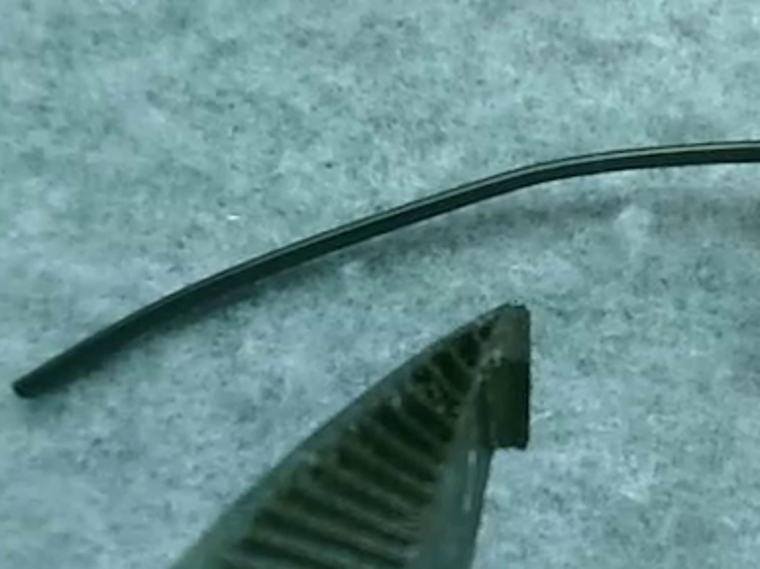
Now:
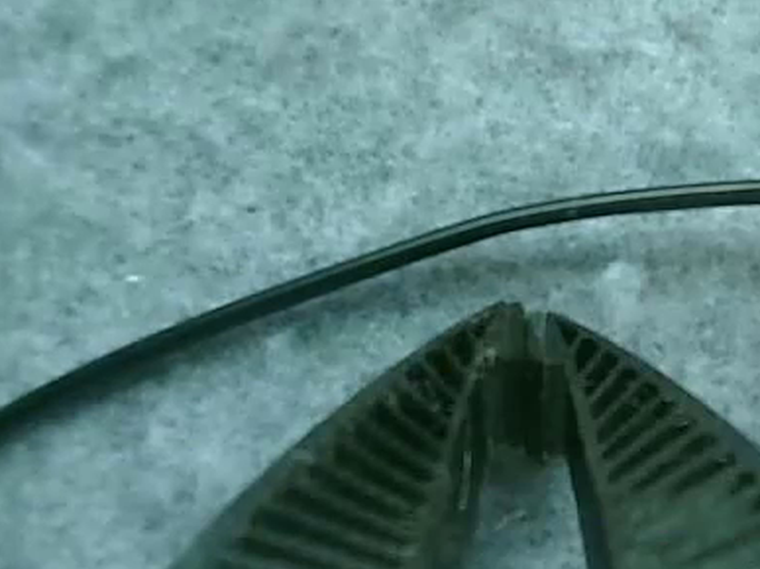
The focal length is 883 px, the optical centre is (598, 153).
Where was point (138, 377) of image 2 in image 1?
[234, 298]
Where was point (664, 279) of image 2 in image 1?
[668, 226]
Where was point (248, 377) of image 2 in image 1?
[324, 300]
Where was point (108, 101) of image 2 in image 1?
[215, 75]
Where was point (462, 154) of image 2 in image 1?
[503, 123]
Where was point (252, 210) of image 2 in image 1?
[330, 166]
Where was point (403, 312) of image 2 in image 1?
[453, 249]
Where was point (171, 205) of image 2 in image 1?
[264, 160]
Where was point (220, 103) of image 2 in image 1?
[305, 79]
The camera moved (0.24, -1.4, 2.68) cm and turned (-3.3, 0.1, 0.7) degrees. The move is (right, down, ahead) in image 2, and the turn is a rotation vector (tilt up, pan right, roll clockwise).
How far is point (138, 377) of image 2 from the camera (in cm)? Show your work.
Same point in image 1: (234, 298)
Lens distortion: small
Corrected for the turn = (234, 298) rotated by (3.3, -0.1, -0.7) degrees = (237, 251)
Parallax in y = 251 - 377 = -126 px
Pixels from centre = 251 - 153 = 98 px
Depth = (focal length * move down - pixels from centre * move ahead) / parallax = (883 * (-1.4) - 98 * 2.68) / (-126) = (-1236.2 - 262.64) / (-126) = -1498.84 / (-126) = 11.9 cm
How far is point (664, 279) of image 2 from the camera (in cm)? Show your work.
Same point in image 1: (668, 226)
Lens distortion: small
Corrected for the turn = (668, 226) rotated by (3.3, -0.1, -0.7) degrees = (667, 174)
Parallax in y = 174 - 279 = -105 px
Pixels from centre = 174 - 153 = 21 px
Depth = (focal length * move down - pixels from centre * move ahead) / parallax = (883 * (-1.4) - 21 * 2.68) / (-105) = (-1236.2 - 56.28) / (-105) = -1292.48 / (-105) = 12.3 cm
